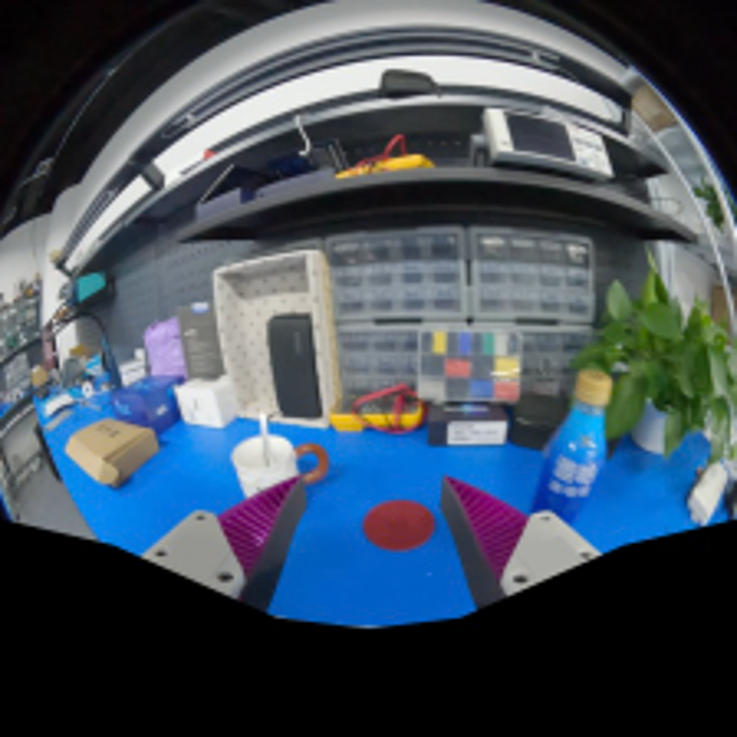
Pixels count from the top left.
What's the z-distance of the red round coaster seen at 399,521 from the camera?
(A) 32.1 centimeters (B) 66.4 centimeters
A
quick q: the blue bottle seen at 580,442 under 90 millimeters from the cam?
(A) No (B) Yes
A
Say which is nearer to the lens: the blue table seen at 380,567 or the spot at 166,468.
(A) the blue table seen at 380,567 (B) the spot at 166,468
A
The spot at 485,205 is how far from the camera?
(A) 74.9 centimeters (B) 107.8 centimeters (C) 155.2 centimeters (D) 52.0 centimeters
D
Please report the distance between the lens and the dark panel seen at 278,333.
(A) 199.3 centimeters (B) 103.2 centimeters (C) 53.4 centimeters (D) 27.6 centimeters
C
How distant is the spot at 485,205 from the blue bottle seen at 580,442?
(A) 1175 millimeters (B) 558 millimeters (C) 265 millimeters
B
